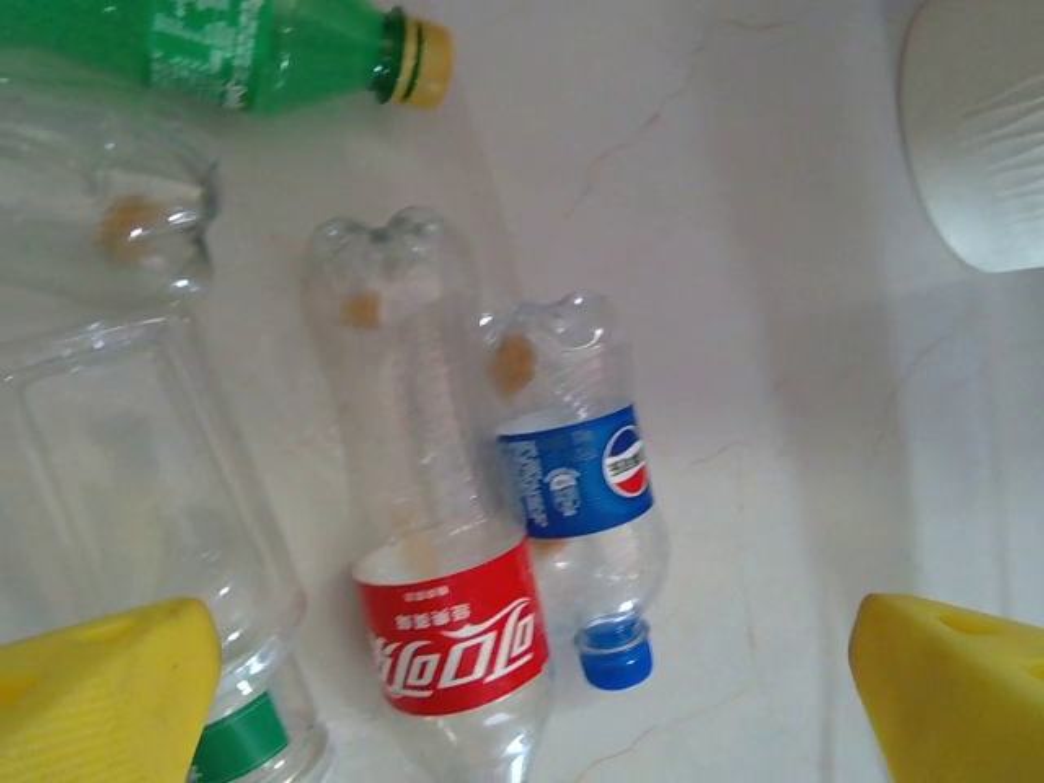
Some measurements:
**To get to the bottle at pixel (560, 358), what vertical direction in the photo does the label need to move in?**
up

**Is the label too wide to grasp if the fingers open to 1 inch?**
Yes

**As seen in the frame, should the yellow cap at pixel (426, 72) be carried up or down to reach the label?**
down

